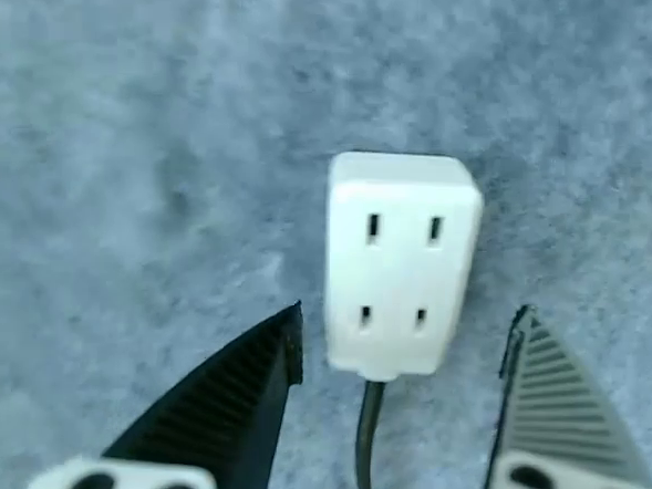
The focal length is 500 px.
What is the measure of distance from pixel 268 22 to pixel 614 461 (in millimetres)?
93

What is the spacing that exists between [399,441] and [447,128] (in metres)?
0.106

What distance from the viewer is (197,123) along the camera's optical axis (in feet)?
0.329

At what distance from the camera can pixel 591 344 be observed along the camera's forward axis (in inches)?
5.85

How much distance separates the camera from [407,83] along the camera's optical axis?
10.0 cm

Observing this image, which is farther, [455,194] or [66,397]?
[66,397]

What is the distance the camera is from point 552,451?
0.079m

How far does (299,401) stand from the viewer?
0.483ft

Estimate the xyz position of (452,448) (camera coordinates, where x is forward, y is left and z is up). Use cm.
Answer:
(16.8, -4.3, -6.9)

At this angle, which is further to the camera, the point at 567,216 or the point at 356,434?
the point at 356,434

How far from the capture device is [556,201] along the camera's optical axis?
0.120 m

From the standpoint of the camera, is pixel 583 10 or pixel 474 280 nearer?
pixel 583 10

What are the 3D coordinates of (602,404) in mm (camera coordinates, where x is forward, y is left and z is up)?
(89, -50, -29)

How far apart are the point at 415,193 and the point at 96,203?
2.63 inches

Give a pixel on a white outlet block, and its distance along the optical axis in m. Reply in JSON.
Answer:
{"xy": [400, 263], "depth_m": 0.102}

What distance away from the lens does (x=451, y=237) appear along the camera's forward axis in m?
0.099

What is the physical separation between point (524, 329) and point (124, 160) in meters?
0.094

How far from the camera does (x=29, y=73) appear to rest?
9.2cm
